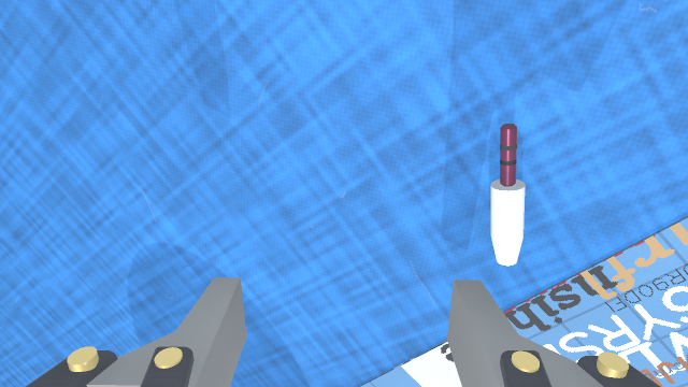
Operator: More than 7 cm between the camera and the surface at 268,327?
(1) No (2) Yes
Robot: (2) Yes
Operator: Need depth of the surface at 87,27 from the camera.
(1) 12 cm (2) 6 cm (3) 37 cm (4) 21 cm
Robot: (1) 12 cm
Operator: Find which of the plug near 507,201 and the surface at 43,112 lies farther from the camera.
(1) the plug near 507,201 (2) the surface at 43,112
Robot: (2) the surface at 43,112
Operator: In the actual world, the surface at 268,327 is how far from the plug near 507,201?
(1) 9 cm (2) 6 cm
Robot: (1) 9 cm
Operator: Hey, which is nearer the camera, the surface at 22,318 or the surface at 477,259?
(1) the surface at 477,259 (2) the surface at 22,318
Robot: (1) the surface at 477,259
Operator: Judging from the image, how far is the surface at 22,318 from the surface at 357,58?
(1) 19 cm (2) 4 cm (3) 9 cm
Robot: (1) 19 cm
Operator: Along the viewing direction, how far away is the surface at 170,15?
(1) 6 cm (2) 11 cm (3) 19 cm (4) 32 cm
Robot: (2) 11 cm
